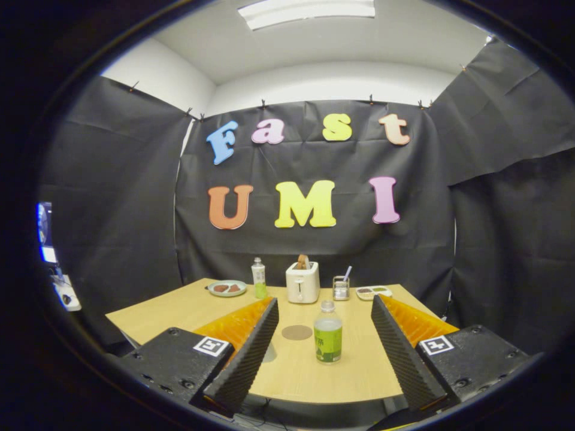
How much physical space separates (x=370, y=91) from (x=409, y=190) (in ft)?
3.23

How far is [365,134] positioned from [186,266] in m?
1.52

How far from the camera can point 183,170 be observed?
3.987ft

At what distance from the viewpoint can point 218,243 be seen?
3.700 ft

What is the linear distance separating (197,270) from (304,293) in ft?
2.58

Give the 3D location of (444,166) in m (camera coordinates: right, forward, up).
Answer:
(0.951, 0.864, 0.372)

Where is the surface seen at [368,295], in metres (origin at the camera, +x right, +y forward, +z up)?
(0.332, 0.706, -0.397)

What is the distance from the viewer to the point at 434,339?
1.99 inches

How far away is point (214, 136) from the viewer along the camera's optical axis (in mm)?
1267

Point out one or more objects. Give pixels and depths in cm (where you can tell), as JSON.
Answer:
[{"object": "coaster", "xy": [297, 331], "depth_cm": 49.0}, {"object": "plate", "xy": [226, 288], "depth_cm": 84.4}, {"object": "toaster", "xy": [302, 281], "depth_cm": 72.0}, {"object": "small tray", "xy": [374, 291]}, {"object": "bottle", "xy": [329, 340], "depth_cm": 29.5}]

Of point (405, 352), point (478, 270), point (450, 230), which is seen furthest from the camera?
point (450, 230)

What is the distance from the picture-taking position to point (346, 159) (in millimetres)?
1048

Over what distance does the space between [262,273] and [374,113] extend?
4.327 ft

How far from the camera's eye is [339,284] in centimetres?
76.3

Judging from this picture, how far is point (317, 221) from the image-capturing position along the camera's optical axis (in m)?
1.04

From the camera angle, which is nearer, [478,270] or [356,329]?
[356,329]

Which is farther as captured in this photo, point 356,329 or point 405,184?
point 405,184

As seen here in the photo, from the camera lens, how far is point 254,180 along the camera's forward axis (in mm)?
1144
